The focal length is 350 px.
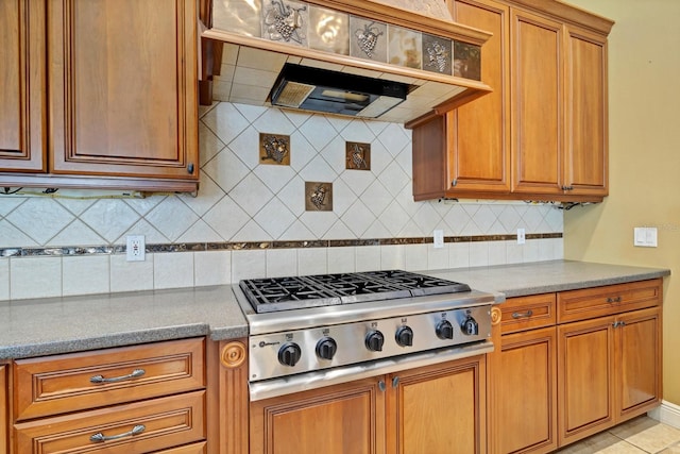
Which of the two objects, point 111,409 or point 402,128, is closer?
point 111,409

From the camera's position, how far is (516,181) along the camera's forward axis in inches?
81.1

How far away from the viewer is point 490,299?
1487mm

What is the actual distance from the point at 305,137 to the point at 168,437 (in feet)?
4.65

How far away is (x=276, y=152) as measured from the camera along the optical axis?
182cm

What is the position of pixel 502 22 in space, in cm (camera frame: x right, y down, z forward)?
(92, -115, 199)

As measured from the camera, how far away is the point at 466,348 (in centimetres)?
145

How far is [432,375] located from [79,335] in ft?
3.96

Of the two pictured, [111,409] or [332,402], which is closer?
[111,409]

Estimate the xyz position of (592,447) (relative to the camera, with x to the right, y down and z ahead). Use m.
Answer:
(1.38, 1.20, 1.92)

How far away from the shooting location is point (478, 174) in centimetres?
195

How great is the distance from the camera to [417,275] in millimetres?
1826

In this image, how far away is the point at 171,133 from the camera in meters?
1.32

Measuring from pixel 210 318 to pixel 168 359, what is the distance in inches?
6.5

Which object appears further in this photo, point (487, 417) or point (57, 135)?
point (487, 417)

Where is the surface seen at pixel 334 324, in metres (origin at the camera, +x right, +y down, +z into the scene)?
(-0.02, 0.33, 1.19)

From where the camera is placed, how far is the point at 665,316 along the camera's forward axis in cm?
215

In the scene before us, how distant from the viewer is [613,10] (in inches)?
93.9

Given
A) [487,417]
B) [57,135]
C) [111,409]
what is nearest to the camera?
[111,409]

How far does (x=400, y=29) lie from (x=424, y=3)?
0.21m

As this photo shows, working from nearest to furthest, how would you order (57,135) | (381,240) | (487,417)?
(57,135) → (487,417) → (381,240)

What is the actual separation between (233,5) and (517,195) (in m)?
1.77

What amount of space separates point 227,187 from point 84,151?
0.61 metres
